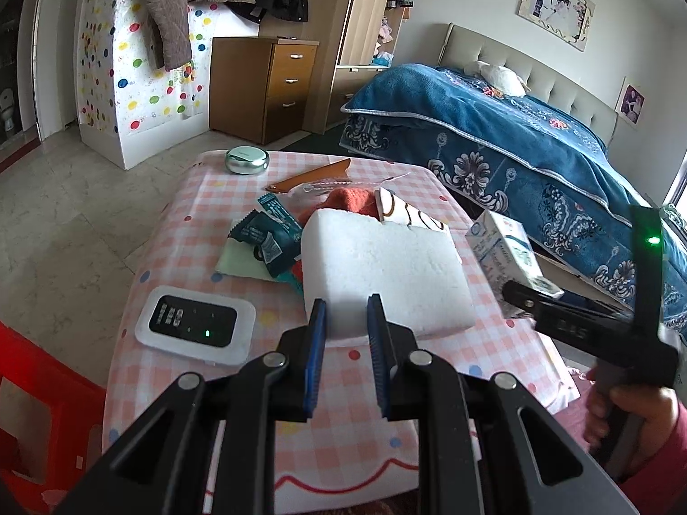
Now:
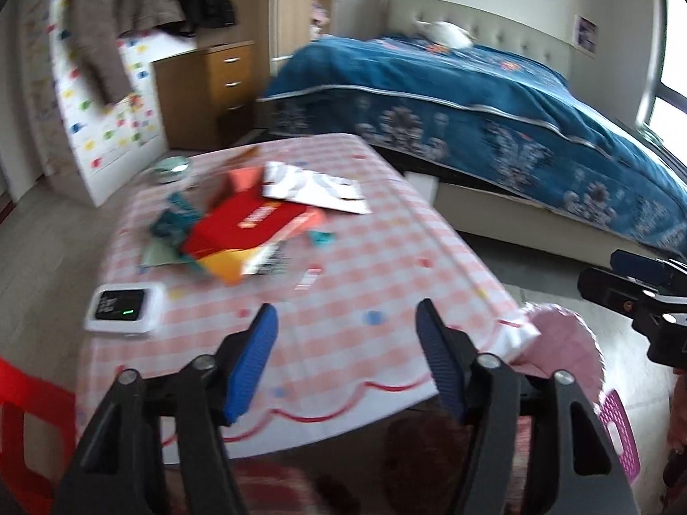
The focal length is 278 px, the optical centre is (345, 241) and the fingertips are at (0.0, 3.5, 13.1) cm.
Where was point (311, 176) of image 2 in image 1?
[416, 213]
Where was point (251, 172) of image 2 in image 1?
[363, 195]
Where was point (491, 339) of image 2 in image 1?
[555, 397]
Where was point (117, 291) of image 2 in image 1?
[188, 301]
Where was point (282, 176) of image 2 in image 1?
[393, 207]
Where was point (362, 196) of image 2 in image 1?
[452, 244]
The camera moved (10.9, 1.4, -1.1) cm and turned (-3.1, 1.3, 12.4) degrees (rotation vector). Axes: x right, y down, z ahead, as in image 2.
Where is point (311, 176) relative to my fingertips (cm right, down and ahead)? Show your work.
Match in image 1: (416, 213)
Lens distortion: small
With the camera's turn undone = (416, 213) rotated by (3.1, -1.3, -12.4) degrees = (401, 184)
Parallax in x = 401 − 311 = 90 px
Pixels from centre = 401 − 345 = 56 px
Depth = (focal length × move right − pixels from centre × move ahead) / parallax = (278 × 10.9 − 56 × (-1.1)) / 90 = (3030.2 − (-61.6)) / 90 = 3091.8 / 90 = 34.4 cm
Right of the camera ≈ -4.3 cm
Down from the camera ≈ -8.2 cm
From the fingertips = (right, down, depth) − fingertips = (-4.3, -8.2, 34.4) − (0.0, 3.5, 13.1) = (-4.3, -11.7, 21.3) cm
Is that point where the fingertips would close? no
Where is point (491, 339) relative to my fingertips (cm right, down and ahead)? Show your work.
Match in image 1: (555, 397)
Lens distortion: too large to triangulate
Depth ≈ 21.7 cm
Right of the camera ≈ 13.3 cm
Down from the camera ≈ 8.9 cm
From the fingertips = (right, down, depth) − fingertips = (13.3, 8.9, 21.7) − (0.0, 3.5, 13.1) = (13.3, 5.4, 8.6) cm
Is that point where the fingertips would close? no
